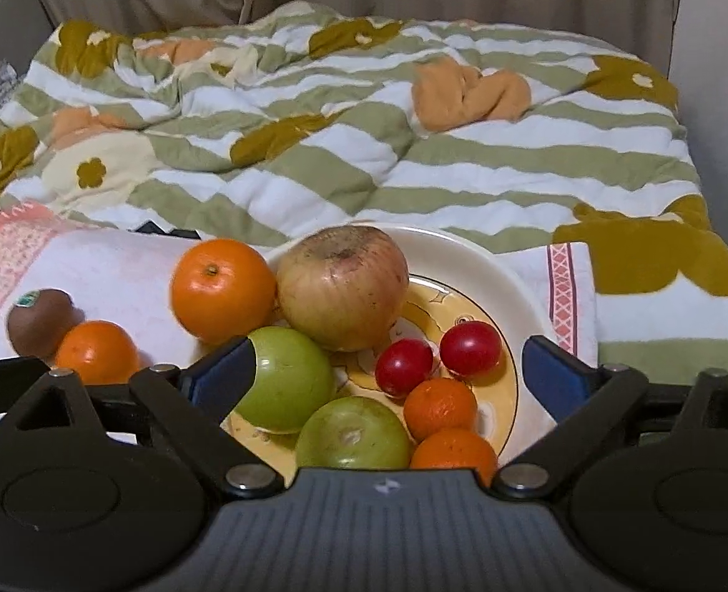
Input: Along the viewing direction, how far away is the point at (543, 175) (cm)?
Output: The point at (543, 175) lies at roughly 62.9 cm from the camera.
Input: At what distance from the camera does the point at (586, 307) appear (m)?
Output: Seen from the camera, the point at (586, 307) lies at a depth of 0.274 m.
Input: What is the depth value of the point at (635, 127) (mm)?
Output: Along the camera's viewing axis, the point at (635, 127) is 647 mm out.
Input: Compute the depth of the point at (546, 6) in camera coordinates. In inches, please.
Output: The distance from the camera to the point at (546, 6) is 41.3 in.
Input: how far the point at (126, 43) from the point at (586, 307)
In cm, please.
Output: The distance from the point at (126, 43) to the point at (586, 307) is 121.7 cm.
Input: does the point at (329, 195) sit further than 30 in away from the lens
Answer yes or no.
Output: no
